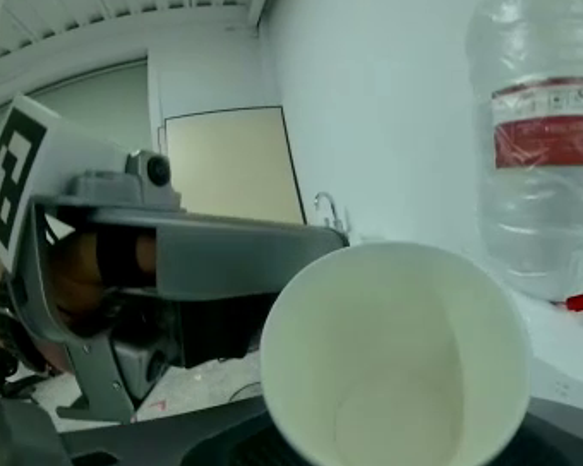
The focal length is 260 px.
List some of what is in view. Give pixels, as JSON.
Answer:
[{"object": "clear bottle", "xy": [563, 131]}, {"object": "white paper cup", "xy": [395, 367]}]

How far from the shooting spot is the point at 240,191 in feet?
6.575

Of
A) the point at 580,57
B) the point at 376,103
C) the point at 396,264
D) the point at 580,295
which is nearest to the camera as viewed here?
the point at 396,264

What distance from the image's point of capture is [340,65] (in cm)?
109.0

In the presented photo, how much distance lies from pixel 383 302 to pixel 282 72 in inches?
89.43

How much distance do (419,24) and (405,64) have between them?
127 mm

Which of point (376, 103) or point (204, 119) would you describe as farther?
point (204, 119)

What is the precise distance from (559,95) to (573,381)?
306 millimetres

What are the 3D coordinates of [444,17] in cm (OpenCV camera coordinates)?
(33.8, -58.5, 49.8)

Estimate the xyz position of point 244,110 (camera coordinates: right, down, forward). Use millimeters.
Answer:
(-404, -944, 2056)

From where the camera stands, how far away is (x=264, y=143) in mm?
2057

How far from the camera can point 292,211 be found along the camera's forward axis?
2.079 metres

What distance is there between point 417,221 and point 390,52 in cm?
59.0

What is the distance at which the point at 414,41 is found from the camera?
0.627 m

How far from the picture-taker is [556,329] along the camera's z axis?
0.631 feet

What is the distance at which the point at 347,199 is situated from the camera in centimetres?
130.0

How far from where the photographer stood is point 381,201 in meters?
0.985

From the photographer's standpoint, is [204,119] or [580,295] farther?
[204,119]
